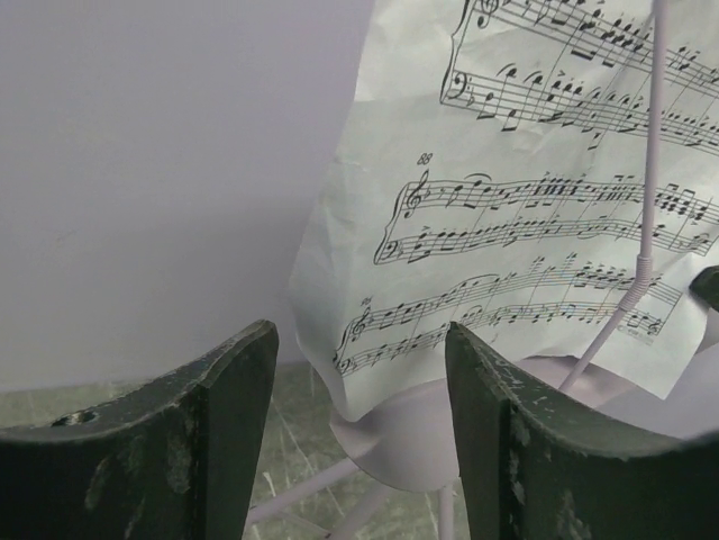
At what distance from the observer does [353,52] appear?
489 mm

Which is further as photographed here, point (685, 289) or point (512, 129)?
point (685, 289)

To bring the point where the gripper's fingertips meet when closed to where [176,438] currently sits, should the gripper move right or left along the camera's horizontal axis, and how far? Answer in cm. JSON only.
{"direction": "left", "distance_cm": 2.9}

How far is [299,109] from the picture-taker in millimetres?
503

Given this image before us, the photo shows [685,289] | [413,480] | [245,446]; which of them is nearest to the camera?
[245,446]

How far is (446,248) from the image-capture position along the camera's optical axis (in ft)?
0.445

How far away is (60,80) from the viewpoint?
0.401 metres

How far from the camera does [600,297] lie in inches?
8.01

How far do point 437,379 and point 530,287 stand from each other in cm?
5.0

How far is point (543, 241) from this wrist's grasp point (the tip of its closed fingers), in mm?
70

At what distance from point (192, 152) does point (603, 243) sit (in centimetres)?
40.9

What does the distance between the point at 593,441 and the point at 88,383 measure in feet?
2.190

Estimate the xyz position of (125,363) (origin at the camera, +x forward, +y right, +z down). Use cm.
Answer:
(61.7, -29.3, 11.8)

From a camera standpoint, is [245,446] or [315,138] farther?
[315,138]

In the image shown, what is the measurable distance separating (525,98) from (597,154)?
0.146 feet

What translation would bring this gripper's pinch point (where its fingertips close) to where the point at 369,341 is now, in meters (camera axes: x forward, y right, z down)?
(-0.005, 0.003, 0.003)

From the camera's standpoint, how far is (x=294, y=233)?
1.975 feet

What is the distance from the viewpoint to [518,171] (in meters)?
0.129

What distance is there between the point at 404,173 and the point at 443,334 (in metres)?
0.073

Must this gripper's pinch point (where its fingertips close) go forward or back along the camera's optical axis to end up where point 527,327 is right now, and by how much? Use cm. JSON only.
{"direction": "forward", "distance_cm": 4.7}

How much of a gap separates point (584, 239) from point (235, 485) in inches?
5.63

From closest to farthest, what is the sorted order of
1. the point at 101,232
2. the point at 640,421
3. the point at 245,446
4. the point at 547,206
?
1. the point at 245,446
2. the point at 547,206
3. the point at 101,232
4. the point at 640,421

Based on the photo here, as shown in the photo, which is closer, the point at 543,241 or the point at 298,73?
the point at 543,241

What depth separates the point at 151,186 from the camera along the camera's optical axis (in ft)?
1.598

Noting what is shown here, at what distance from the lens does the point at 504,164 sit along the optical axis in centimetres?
12.5

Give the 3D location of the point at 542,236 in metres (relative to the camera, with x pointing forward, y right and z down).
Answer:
(0.160, 0.061, -0.011)

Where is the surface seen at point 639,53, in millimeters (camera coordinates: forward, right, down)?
(124, 74, -57)
